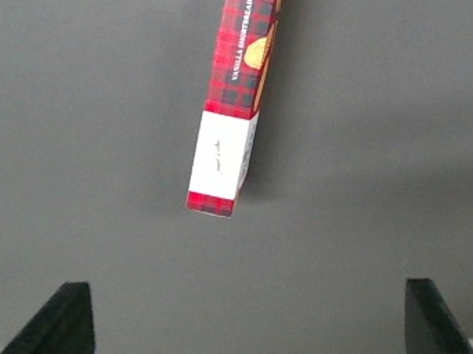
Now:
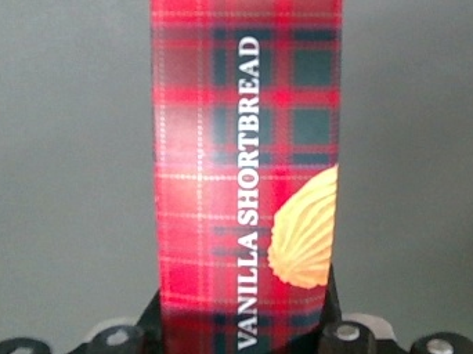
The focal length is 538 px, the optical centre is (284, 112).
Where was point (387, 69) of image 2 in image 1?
[438, 102]
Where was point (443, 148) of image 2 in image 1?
out of view
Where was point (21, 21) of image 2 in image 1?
out of view
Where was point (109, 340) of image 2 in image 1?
on the gripper
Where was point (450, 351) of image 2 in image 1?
on the gripper
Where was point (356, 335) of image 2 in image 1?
on the gripper
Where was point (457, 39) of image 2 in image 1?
out of view
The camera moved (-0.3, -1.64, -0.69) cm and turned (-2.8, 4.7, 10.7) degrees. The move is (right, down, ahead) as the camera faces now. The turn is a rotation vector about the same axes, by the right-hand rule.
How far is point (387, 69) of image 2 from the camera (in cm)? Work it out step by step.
In image 1: (438, 102)
Lens distortion: small
Without the rotation = (438, 102) rotated by (2.8, -4.7, -10.7) degrees = (385, 52)
Shift in y = 52 − 69 = -17 px
Pixels from centre = 52 − 112 = -60 px
Depth = (focal length × move down − pixels from centre × move ahead) ÷ shift = (538 × (-1.64) − (-60) × (-0.69)) ÷ (-17) = (-882.32 − 41.4) ÷ (-17) = -923.72 ÷ (-17) = 54.3 cm
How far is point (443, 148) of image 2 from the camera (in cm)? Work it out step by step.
In image 1: out of view, so can't triangulate
Depth ≈ 57.9 cm
